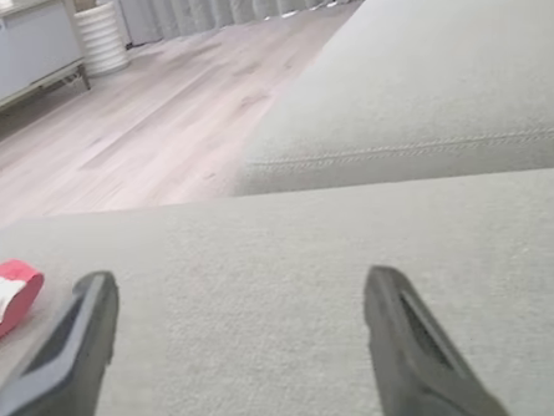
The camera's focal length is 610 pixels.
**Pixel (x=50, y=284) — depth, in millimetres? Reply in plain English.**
Close to 434 mm.

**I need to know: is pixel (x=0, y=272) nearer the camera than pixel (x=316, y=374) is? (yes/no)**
no

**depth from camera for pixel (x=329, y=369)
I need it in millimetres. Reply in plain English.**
Looks like 279 mm.

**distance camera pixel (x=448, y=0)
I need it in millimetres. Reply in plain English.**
The camera is 1058 mm from pixel (x=448, y=0).

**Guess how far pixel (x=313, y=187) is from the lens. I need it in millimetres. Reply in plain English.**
Maybe 667 mm.

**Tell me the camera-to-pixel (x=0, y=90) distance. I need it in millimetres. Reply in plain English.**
Maybe 2711 mm.

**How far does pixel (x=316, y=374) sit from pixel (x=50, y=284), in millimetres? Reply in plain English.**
About 241 mm apart.

